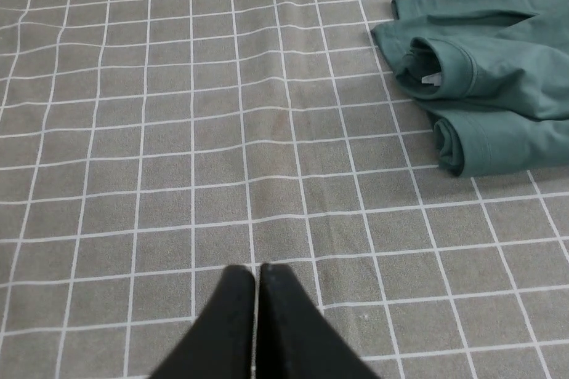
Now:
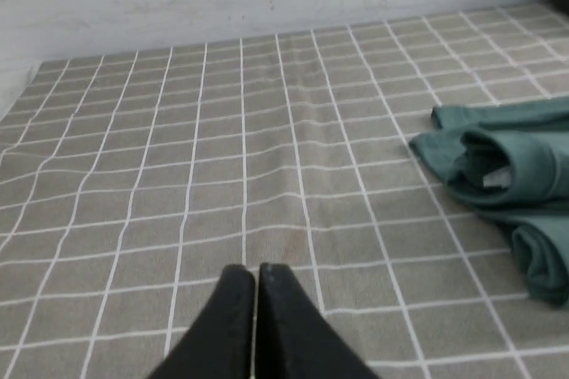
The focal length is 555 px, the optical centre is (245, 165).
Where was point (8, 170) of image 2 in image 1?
[28, 39]
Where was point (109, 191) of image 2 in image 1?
[125, 67]
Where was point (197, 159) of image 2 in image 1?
[195, 37]
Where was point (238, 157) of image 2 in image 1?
[230, 37]
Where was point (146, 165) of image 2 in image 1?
[151, 41]
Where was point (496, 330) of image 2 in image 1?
[412, 190]
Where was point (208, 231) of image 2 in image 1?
[212, 108]
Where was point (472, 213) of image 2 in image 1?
[411, 99]
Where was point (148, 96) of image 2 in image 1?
out of view
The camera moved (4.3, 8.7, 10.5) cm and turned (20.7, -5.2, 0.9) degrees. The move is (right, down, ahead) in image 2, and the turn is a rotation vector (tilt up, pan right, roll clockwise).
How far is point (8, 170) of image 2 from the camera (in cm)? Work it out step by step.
Match in image 1: (28, 39)
Lens distortion: small
Without the rotation = (28, 39) rotated by (-20.7, 5.2, -0.9) degrees = (87, 246)
Shift in x = 87 - 8 = 79 px
Pixels from centre = 87 - 245 = -158 px
Depth = (focal length × move right - pixels from centre × move ahead) / shift = (555 × 4.3 - (-158) × 10.5) / 79 = (2386.5 - (-1659)) / 79 = 4045.5 / 79 = 51.2 cm
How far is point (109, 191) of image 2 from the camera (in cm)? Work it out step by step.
Match in image 1: (125, 67)
Lens distortion: small
Without the rotation = (125, 67) rotated by (-20.7, 5.2, -0.9) degrees = (177, 271)
Shift in y = 271 - 191 = 80 px
Pixels from centre = 271 - 165 = 106 px
Depth = (focal length × move down - pixels from centre × move ahead) / shift = (555 × 8.7 - 106 × 10.5) / 80 = (4828.5 - 1113) / 80 = 3715.5 / 80 = 46.4 cm
